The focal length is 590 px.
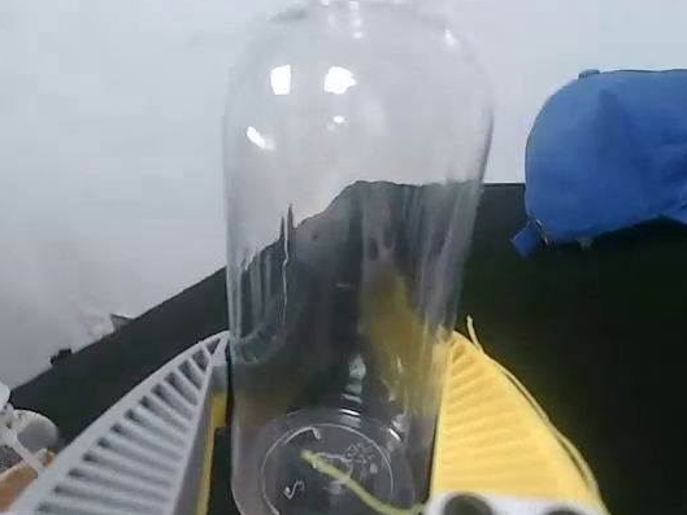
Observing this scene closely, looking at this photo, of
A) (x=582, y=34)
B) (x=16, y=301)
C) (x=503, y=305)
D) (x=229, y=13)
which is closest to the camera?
(x=503, y=305)

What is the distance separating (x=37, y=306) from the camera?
1.352m

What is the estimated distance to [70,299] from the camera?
4.245 ft

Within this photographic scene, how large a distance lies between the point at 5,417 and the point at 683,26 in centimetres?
62.7

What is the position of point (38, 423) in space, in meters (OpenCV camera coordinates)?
(-0.106, 0.058, 0.204)

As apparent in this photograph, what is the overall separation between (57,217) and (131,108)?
1.166 ft

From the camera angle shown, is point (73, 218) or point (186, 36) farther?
point (73, 218)

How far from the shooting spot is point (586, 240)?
500 mm

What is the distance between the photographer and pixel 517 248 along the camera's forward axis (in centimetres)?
53.1

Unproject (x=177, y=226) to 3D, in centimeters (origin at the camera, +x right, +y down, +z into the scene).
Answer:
(-30.3, -5.7, 106.1)

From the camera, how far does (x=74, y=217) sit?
3.777ft

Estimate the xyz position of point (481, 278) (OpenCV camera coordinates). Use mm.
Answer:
(113, 17, 495)

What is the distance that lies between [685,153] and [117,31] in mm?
794

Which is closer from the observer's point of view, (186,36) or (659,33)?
(659,33)

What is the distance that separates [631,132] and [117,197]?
894 mm

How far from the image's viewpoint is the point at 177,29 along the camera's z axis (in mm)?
846

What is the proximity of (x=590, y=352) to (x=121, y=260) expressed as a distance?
0.998 meters

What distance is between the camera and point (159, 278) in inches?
45.89

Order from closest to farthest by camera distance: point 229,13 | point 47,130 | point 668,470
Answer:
point 668,470, point 229,13, point 47,130

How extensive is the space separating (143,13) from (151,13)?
1.5 cm

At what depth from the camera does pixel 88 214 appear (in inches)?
44.58

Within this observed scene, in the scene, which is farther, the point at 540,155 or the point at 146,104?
the point at 146,104

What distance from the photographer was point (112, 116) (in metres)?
0.980
